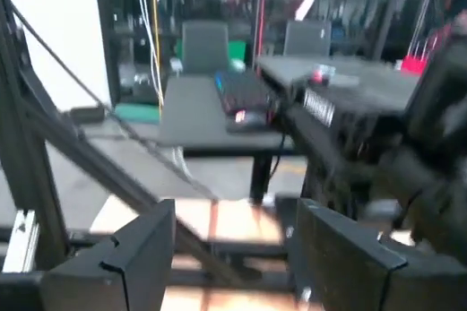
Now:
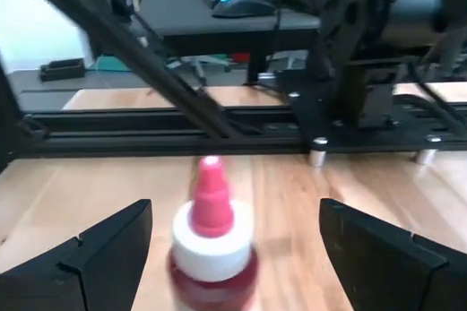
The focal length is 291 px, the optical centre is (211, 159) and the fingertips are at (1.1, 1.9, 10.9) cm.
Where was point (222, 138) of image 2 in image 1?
[225, 282]
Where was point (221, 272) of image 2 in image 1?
out of view
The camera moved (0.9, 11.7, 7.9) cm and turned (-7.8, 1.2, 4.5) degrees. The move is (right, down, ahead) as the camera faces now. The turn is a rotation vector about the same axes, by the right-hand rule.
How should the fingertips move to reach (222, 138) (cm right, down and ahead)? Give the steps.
In image 1: (225, 282)
Lens distortion: small
With the camera's turn undone = (225, 282) rotated by (7.8, -1.2, -4.5) degrees = (226, 236)
Disparity in y = 236 − 138 = 98 px
Pixels from centre = 236 − 159 = 77 px
Depth = (focal length × move down − pixels from centre × move ahead) ÷ disparity = (291 × 11.7 − 77 × 7.9) ÷ 98 = (3404.7 − 608.3) ÷ 98 = 2796.4 ÷ 98 = 28.5 cm
Right of the camera = (x − centre x) × depth ÷ focal length = (222 − 211) × 28.5 ÷ 291 = 1.1 cm
Down from the camera = (y − centre y) × depth ÷ focal length = (138 − 159) × 28.5 ÷ 291 = -2.1 cm
From the fingertips = (right, down, depth) − fingertips = (1.1, -2.1, 28.5) − (1.1, 1.9, 10.9) = (0.0, -4.0, 17.6) cm
If I closed now, would that point be between the fingertips? no
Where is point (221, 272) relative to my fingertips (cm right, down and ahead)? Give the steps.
In image 1: out of view, so can't triangulate
Depth ≈ 9.2 cm
Right of the camera = (x − centre x) × depth ÷ focal length = (221 − 211) × 9.2 ÷ 291 = 0.3 cm
Down from the camera = (y − centre y) × depth ÷ focal length = (272 − 159) × 9.2 ÷ 291 = 3.6 cm
From the fingertips = (right, down, depth) − fingertips = (0.3, 3.6, 9.2) − (1.1, 1.9, 10.9) = (-0.8, 1.7, -1.7) cm
If I closed now, would that point be between the fingertips? maybe
